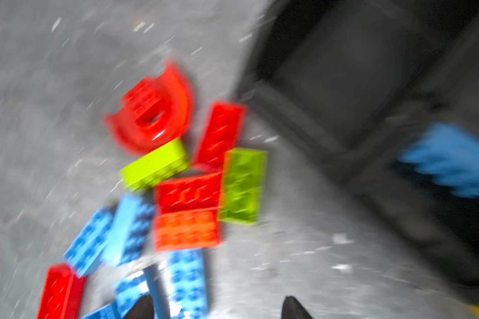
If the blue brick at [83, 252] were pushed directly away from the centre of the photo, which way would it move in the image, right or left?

Left.

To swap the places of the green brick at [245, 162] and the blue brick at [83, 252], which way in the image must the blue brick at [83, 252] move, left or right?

Right.

